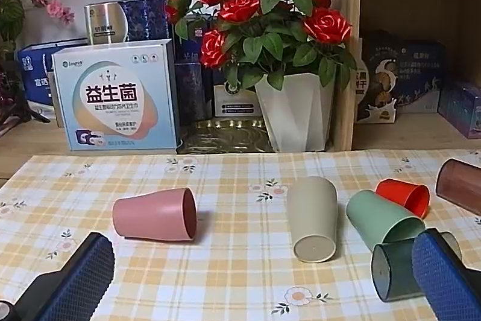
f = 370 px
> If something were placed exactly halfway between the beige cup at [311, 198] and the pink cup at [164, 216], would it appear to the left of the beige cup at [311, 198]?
yes
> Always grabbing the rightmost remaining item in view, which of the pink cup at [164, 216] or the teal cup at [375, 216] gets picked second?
the pink cup
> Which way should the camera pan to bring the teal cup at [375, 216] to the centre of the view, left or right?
right
